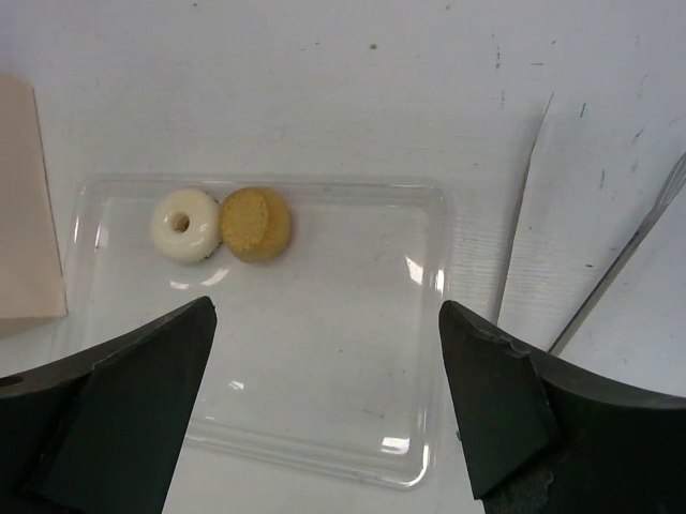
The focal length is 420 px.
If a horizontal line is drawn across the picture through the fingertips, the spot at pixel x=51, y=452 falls below it.
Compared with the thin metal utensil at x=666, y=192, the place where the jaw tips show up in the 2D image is lower.
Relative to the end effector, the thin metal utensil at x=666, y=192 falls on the right.
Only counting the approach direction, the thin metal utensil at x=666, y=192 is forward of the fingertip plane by 6.3 inches.
